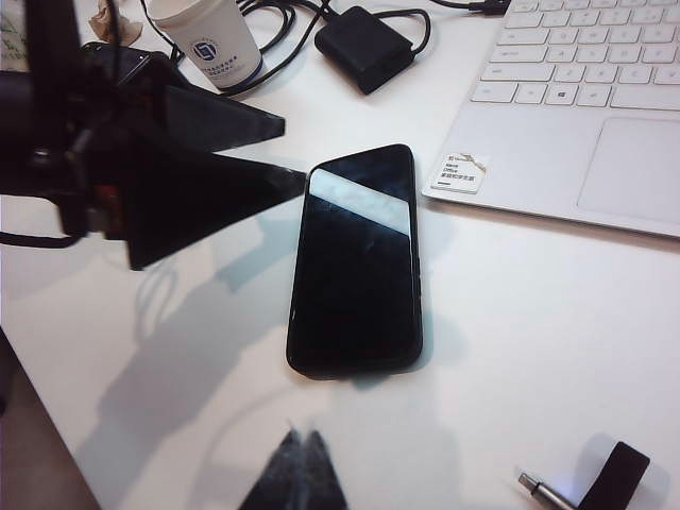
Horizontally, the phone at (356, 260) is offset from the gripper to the right.
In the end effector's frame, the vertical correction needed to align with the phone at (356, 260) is 8 centimeters down.
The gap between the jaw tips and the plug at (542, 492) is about 16 centimeters.
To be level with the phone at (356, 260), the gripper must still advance 19 centimeters.
